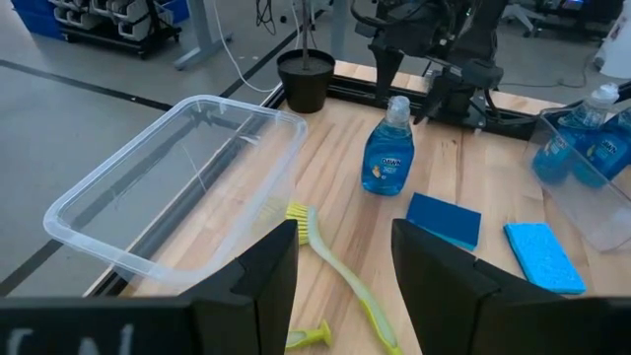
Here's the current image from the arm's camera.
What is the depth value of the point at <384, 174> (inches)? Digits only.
19.5
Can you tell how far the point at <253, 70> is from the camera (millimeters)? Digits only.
2608
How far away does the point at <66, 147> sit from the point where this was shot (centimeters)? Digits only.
186.4
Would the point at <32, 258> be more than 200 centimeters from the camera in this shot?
no
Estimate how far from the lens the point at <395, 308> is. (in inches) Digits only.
15.5
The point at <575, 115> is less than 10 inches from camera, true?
no
